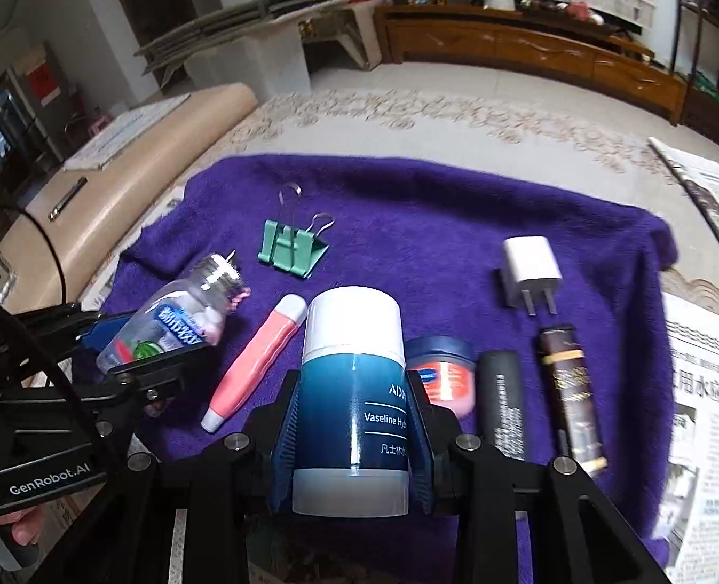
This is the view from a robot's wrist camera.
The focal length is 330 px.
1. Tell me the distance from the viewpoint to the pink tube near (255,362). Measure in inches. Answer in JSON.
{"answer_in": 6.3}
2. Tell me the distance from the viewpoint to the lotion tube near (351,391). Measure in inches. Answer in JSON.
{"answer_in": 3.7}
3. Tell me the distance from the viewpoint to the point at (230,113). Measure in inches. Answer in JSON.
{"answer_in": 15.1}
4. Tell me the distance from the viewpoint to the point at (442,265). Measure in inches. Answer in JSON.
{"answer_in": 7.5}
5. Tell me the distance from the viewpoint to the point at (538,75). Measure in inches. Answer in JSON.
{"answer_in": 51.5}
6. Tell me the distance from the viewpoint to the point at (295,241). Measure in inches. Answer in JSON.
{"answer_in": 7.8}
